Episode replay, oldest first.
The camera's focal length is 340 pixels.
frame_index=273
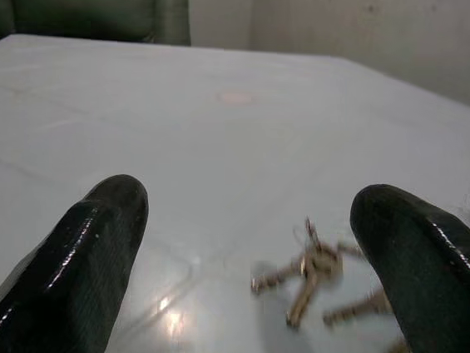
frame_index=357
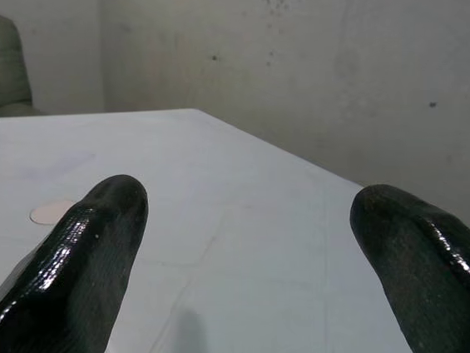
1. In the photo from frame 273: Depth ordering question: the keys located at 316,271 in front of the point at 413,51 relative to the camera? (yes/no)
Yes
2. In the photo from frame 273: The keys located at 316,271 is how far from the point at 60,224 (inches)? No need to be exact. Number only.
6
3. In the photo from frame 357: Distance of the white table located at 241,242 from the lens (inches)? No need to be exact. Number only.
13
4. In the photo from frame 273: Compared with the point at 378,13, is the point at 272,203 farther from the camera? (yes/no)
No
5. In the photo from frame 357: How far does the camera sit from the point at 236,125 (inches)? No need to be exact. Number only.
35
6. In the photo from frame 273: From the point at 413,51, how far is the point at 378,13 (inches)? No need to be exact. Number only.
6
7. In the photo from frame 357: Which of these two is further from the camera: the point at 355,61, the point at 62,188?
point at 355,61
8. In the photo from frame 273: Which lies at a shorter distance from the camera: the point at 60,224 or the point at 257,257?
point at 60,224
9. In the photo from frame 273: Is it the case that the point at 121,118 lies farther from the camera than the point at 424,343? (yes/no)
Yes
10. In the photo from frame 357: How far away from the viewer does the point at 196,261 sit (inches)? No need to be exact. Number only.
12
